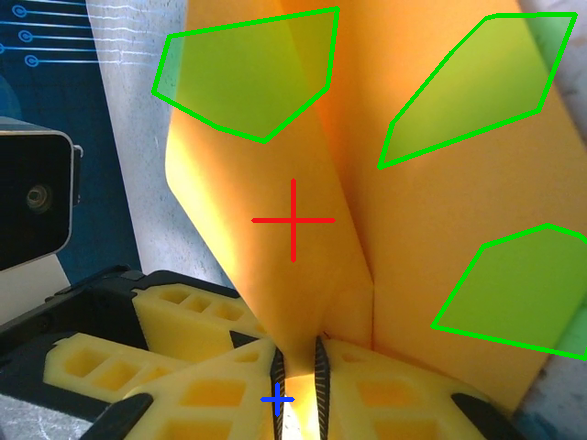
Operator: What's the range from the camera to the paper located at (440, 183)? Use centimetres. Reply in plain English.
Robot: The distance from the camera to the paper located at (440, 183) is 6.3 cm.
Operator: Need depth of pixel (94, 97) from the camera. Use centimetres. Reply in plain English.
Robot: The depth of pixel (94, 97) is 56.5 cm.
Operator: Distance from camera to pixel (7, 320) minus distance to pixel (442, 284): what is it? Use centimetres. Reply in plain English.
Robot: Along the optical axis, pixel (7, 320) is offset behind pixel (442, 284) by 5.6 cm.
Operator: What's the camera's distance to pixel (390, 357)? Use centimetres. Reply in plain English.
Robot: From the look of it, pixel (390, 357) is 8.3 cm from the camera.
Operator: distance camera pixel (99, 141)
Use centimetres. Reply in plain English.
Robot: From the look of it, pixel (99, 141) is 56.9 cm from the camera.
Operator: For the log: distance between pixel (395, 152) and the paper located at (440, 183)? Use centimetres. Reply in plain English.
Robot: The paper located at (440, 183) lies at a distance from pixel (395, 152) of about 1.2 cm.
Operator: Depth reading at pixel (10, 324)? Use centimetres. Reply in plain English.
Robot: The distance from the camera to pixel (10, 324) is 11.1 cm.
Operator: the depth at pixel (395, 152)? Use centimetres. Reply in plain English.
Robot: From the viewpoint of this photo, pixel (395, 152) is 7.0 cm away.
